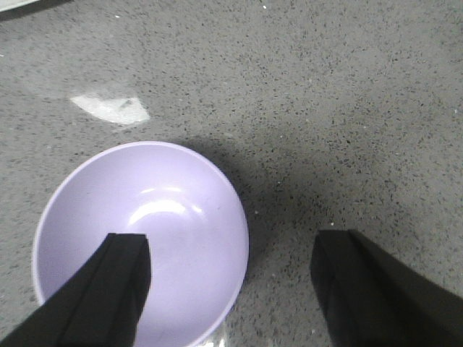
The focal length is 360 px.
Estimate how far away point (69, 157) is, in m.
0.297
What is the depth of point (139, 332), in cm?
22.1
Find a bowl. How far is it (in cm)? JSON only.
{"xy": [156, 189], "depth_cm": 26.3}
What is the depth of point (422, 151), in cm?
29.1
